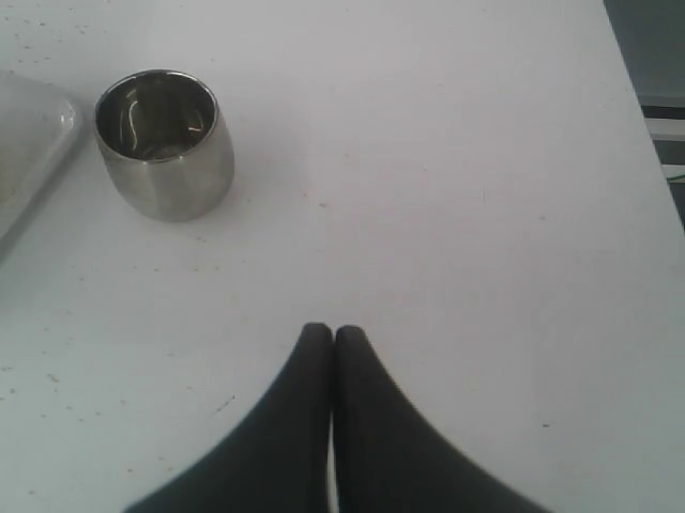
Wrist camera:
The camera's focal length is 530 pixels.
Query: Is pixel (565, 367) more distant from the camera than 80 cm? (Y/N)
Result: N
Query: Now find how far pixel (74, 480) is from pixel (407, 71). [cm]
Result: Around 39.8 cm.
Query: camera to pixel (576, 309) longer than camera to pixel (553, 493)? (Y/N)
Result: Y
Query: Estimate how far pixel (182, 385) lies from pixel (565, 367) in the physical scene. [cm]
Result: ~24.1 cm
Query: Of the two, pixel (182, 385) and pixel (593, 206), which one is farther back?
Result: Pixel (593, 206) lies farther out.
